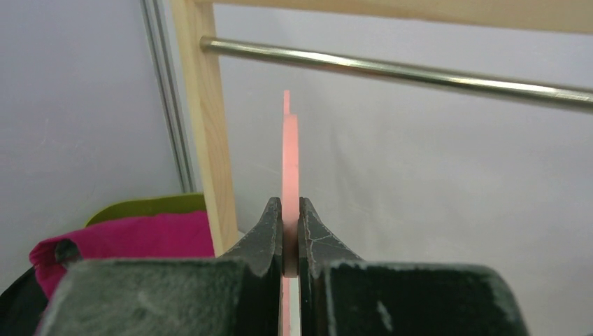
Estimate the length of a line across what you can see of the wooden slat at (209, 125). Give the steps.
Real size ≈ 2.4 cm
Endpoints: (192, 128), (225, 123)
Apparent size = √((225 − 192)² + (128 − 123)²) = 33 px
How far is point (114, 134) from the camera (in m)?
0.63
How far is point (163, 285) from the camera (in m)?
0.03
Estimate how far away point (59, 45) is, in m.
0.50
